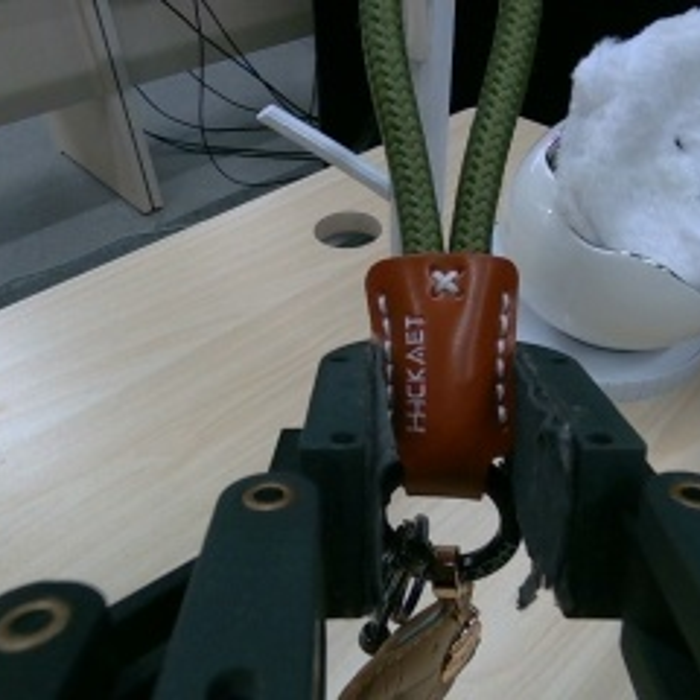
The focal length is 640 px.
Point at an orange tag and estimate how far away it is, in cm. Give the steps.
Location: (441, 296)
Edge pixels: (443, 255), (443, 494)
Apparent span = 494 - 255 = 239 px
Actual span ≈ 3.6 cm
Distance from the camera = focal length × actual span / apparent span = 640 × 3.6 / 239 = 9.6 cm
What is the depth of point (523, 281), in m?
0.33
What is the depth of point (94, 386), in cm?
34.8
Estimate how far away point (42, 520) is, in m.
0.28
